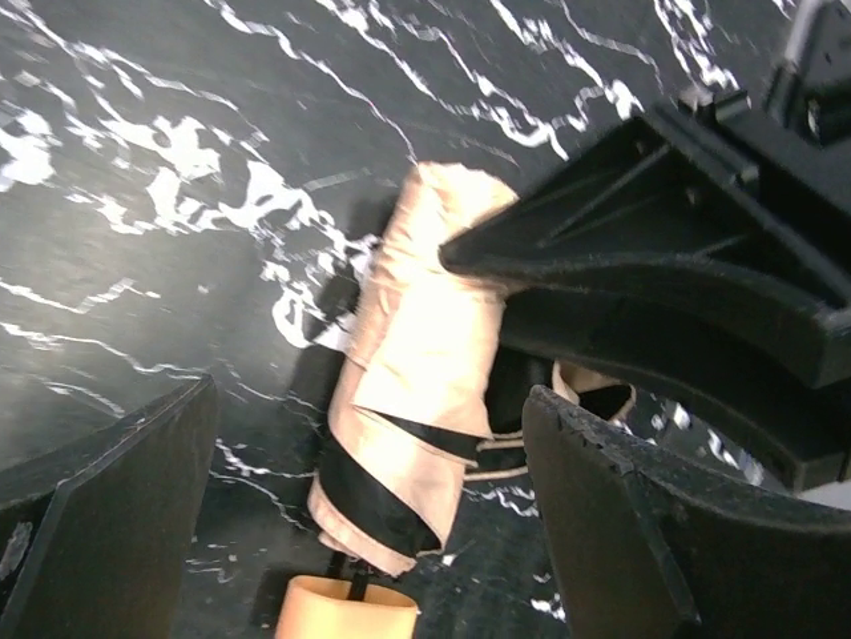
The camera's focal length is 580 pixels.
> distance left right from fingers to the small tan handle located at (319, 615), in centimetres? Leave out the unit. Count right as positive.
-1.6
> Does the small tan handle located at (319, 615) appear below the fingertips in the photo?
yes
